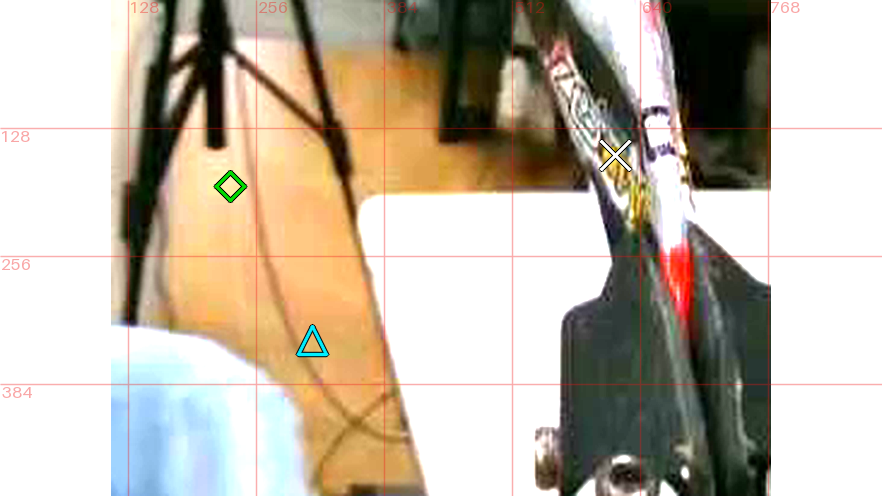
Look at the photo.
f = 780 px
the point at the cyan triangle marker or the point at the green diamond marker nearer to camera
point at the cyan triangle marker
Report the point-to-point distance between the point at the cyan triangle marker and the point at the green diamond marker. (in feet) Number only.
1.7
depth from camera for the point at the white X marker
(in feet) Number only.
0.4
